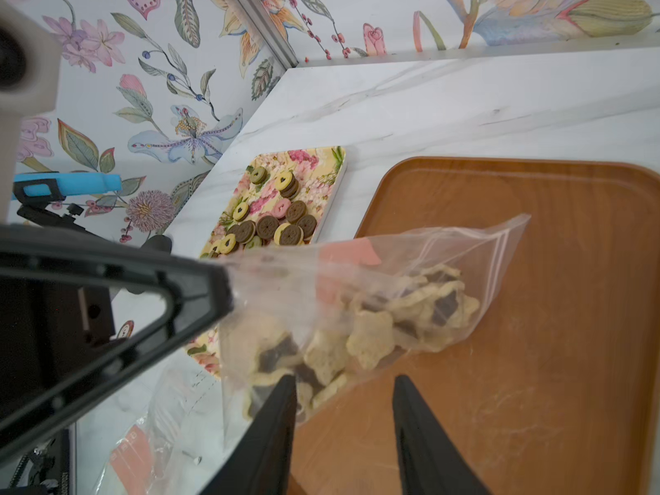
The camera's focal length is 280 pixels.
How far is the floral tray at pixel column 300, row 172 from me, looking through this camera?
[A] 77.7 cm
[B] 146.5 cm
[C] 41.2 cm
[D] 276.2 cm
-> [C]
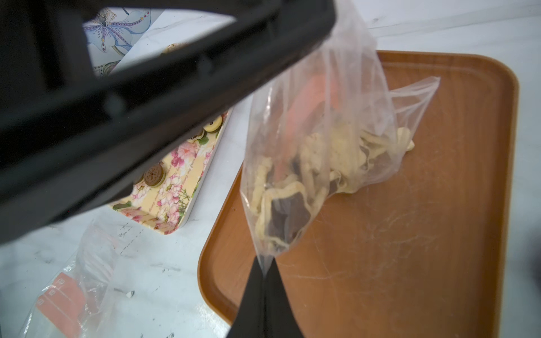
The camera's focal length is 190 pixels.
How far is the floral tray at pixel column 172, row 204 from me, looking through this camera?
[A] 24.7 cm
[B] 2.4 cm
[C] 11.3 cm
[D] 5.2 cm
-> [A]
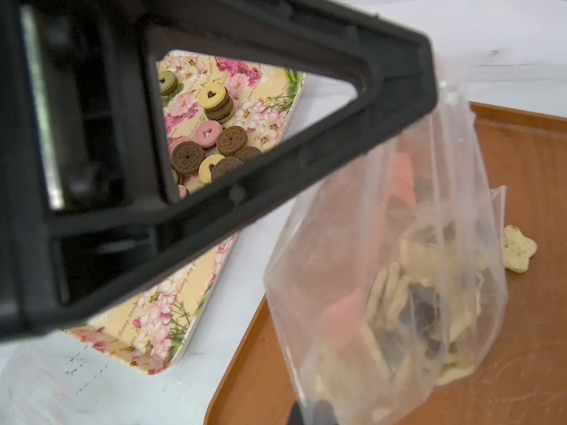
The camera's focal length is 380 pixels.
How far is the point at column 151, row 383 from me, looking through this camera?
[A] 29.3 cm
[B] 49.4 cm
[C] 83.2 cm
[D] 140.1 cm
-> [A]
